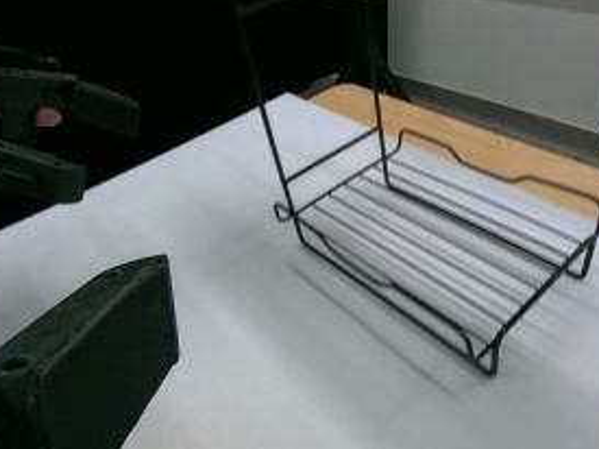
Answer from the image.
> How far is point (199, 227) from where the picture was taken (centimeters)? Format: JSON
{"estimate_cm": 46.7}
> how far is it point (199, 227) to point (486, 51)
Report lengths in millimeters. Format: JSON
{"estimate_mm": 1385}
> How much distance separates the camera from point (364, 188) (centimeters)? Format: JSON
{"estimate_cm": 45.6}
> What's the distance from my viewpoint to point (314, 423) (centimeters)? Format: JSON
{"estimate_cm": 28.3}
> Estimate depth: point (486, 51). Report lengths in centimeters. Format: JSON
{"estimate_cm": 150.6}
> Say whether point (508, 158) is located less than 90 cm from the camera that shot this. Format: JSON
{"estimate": true}
